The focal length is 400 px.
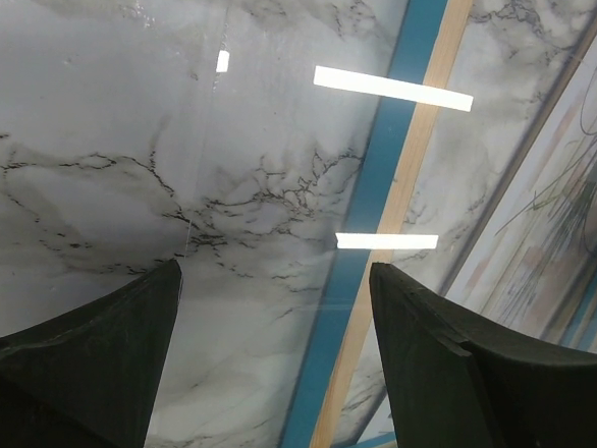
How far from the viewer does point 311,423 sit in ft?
0.68

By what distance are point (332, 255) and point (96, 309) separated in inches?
4.57

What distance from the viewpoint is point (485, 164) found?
0.753 ft

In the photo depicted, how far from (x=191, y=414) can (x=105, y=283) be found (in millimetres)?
81

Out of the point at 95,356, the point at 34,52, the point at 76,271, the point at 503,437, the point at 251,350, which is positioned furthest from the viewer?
the point at 251,350

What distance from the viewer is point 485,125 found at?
218 mm

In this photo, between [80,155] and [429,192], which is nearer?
[80,155]

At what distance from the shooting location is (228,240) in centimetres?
16.0

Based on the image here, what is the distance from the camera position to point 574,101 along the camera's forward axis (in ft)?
0.82

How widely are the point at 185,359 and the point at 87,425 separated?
9.0 cm

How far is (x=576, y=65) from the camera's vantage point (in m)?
0.24

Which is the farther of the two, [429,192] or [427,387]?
[429,192]

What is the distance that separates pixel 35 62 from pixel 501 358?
0.13m

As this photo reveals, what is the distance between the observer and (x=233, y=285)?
0.552ft

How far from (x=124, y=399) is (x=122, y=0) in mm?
109

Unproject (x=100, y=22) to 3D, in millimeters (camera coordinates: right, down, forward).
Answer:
(-57, -57, 112)

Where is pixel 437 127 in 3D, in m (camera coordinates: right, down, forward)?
(0.069, -0.048, 0.199)

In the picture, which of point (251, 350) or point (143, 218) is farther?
point (251, 350)

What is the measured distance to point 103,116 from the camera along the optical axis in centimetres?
12.1

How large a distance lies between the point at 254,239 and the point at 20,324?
0.09 meters

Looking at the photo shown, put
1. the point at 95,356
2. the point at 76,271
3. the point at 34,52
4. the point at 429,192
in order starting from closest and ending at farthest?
the point at 95,356 → the point at 34,52 → the point at 76,271 → the point at 429,192

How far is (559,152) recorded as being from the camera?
0.26 m

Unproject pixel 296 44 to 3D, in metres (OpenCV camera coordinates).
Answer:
(-0.001, -0.066, 0.145)
